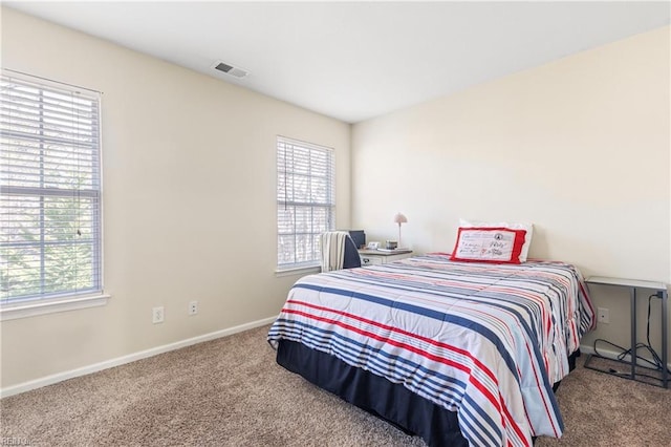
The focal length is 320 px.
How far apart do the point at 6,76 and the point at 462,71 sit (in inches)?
132

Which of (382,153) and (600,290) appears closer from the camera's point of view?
(600,290)

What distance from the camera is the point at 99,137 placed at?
235 centimetres

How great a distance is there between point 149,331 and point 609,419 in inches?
122

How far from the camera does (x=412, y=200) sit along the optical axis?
12.3 ft

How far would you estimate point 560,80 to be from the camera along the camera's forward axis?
2717mm

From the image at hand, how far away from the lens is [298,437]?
5.28 ft

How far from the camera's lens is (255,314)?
332 centimetres

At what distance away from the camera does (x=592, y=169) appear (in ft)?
8.45

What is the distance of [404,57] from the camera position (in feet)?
8.63

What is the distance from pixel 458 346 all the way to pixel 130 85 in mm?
2855

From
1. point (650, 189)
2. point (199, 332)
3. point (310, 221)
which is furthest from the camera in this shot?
point (310, 221)

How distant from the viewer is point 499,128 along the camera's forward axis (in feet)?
10.1

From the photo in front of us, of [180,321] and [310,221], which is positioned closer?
[180,321]

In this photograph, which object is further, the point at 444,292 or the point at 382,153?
the point at 382,153

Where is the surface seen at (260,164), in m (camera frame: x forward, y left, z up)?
(3.35, 0.78, 0.62)

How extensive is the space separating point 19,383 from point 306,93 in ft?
10.4

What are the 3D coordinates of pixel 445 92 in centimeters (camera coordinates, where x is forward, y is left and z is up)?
(337, -114, 136)

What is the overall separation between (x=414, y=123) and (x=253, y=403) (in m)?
3.19

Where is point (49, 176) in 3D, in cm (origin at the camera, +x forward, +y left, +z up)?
(215, 191, 31)

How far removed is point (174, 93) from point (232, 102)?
0.53 meters

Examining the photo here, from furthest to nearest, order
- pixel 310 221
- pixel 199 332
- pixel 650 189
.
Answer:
pixel 310 221 → pixel 199 332 → pixel 650 189

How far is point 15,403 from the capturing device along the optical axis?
191 cm
